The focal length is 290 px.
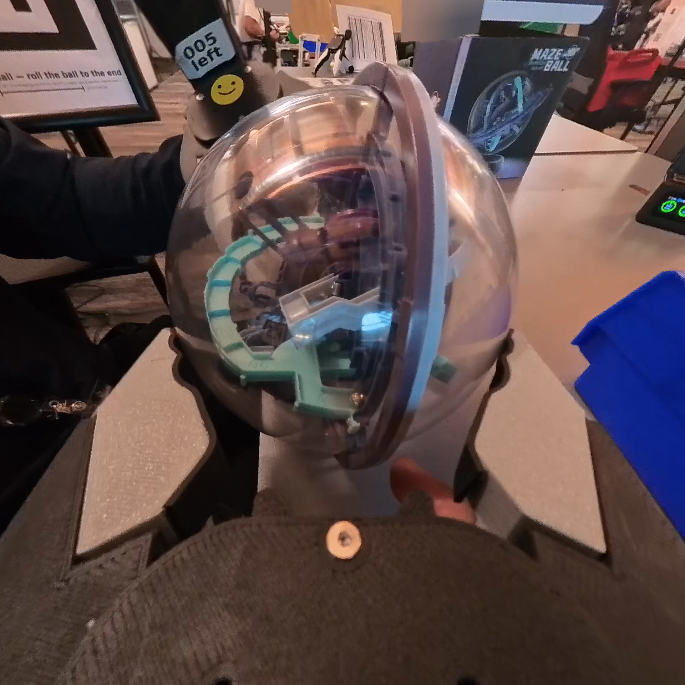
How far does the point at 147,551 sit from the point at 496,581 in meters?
0.059

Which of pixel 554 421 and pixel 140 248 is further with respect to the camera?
pixel 140 248

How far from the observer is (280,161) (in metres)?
0.090

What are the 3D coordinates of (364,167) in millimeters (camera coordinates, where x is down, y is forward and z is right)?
(-51, 84, 6)

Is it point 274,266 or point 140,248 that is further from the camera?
point 140,248

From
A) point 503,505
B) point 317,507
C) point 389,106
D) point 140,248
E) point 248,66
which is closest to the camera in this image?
point 503,505

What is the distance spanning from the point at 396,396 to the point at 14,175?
0.414 meters

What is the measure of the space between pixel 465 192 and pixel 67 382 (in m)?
0.354

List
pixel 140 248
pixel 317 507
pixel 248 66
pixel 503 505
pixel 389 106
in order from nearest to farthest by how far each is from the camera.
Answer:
1. pixel 503 505
2. pixel 389 106
3. pixel 317 507
4. pixel 248 66
5. pixel 140 248

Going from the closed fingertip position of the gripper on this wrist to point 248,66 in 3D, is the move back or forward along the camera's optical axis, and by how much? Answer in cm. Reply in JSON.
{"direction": "forward", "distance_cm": 6.0}

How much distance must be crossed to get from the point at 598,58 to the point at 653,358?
2.900m

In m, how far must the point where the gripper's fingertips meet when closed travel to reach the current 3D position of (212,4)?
0.204

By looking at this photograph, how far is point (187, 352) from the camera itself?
0.111 metres

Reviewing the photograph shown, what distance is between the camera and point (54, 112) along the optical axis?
444mm

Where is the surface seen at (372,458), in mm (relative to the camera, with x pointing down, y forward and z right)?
(38, 95, 10)

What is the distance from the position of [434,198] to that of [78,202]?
1.314ft

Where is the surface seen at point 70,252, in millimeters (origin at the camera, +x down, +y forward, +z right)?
(-106, 336, -319)

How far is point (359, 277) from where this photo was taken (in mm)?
84

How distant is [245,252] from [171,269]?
0.036m

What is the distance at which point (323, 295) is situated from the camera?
87mm

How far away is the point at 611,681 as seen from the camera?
0.120 ft

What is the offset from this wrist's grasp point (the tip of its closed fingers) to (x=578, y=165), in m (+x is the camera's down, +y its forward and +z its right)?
(-0.317, 0.383, 0.441)

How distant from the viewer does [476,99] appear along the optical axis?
39.3cm

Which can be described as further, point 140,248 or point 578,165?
point 578,165

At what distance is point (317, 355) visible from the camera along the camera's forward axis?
0.089 meters

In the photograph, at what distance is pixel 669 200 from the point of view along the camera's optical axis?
360mm

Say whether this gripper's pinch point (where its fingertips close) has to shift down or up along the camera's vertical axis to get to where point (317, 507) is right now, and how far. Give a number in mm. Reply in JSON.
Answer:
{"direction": "down", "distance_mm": 107}
